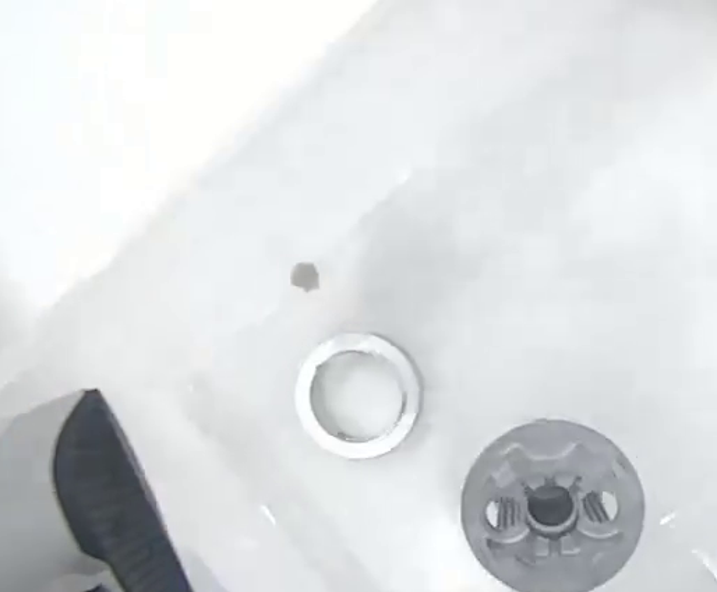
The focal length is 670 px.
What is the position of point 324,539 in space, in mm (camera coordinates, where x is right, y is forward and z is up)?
(-15, 267, -100)

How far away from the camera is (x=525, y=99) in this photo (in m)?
0.258

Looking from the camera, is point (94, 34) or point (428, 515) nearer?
point (428, 515)

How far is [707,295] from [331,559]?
0.591 ft

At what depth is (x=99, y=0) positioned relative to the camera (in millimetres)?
293

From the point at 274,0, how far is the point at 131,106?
70mm

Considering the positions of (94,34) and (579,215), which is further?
(94,34)

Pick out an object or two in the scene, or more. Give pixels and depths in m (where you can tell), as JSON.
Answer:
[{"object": "toothed disc", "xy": [548, 527], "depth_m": 0.193}, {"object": "flat ring", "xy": [357, 394]}]

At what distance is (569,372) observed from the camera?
9.91 inches

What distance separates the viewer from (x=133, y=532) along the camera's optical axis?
0.327 feet

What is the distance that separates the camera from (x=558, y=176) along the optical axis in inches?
10.05

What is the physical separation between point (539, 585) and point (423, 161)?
0.160 m

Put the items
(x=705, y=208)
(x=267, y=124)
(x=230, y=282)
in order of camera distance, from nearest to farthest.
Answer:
(x=267, y=124), (x=705, y=208), (x=230, y=282)

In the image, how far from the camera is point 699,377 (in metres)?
0.243

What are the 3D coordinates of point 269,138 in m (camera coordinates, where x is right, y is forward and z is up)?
(-0.025, 0.202, 0.044)

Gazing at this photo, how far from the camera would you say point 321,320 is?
27.0 cm

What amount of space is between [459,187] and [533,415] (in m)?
0.091

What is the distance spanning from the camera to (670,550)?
242mm
